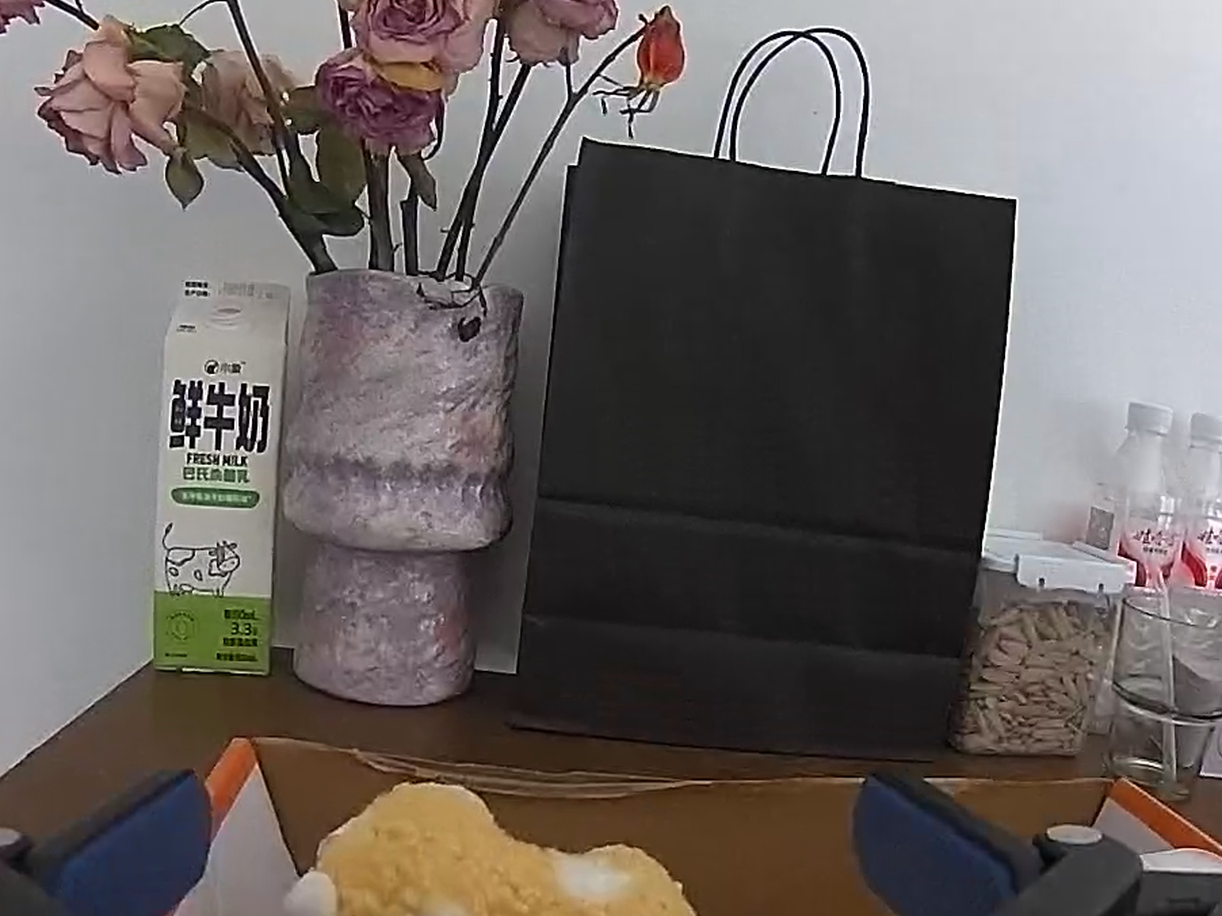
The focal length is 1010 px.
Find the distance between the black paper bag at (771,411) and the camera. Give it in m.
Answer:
About 0.530 meters
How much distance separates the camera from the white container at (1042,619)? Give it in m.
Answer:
About 0.536 meters
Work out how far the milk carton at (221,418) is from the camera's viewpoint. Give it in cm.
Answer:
About 55.6 centimeters
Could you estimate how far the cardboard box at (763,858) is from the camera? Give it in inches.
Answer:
About 13.0 inches
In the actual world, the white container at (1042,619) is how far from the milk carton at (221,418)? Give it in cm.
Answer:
About 48.9 centimeters
